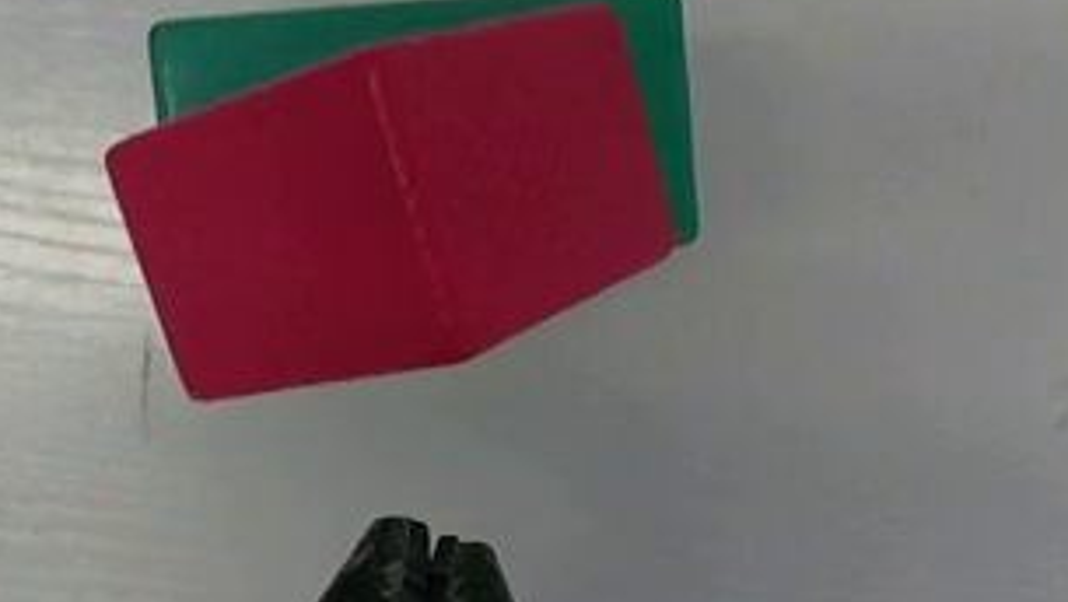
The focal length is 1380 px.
**Question:** Work out which of the red block at <411, 201> and the green block at <211, 61> is closer to the camera.
**Answer:** red block

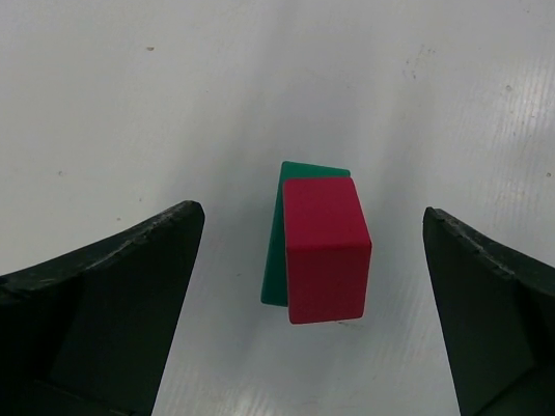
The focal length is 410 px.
**Question:** Work out which of the red block at <328, 240> and the green block at <275, 285> is closer to the camera.
**Answer:** red block

